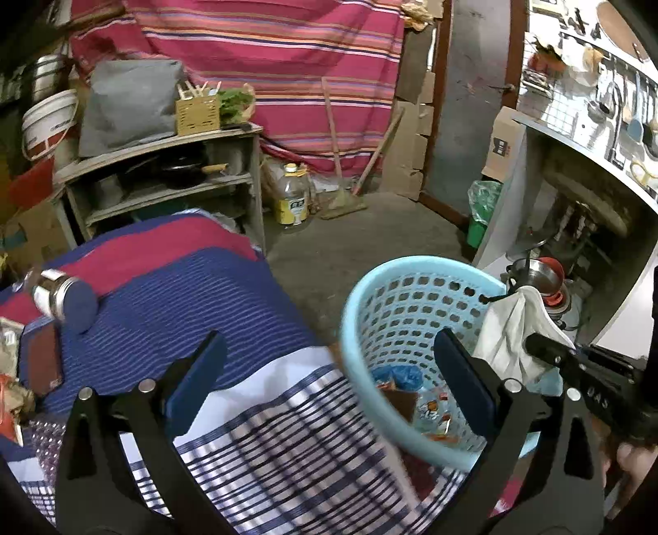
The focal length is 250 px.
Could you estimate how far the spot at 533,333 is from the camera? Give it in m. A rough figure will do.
About 0.15 m
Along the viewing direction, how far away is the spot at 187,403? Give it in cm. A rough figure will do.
About 7 cm
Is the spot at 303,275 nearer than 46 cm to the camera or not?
No
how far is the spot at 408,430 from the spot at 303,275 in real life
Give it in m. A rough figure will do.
About 0.92 m
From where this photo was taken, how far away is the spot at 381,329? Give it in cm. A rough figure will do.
About 33 cm
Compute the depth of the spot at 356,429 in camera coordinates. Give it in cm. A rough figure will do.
About 14 cm
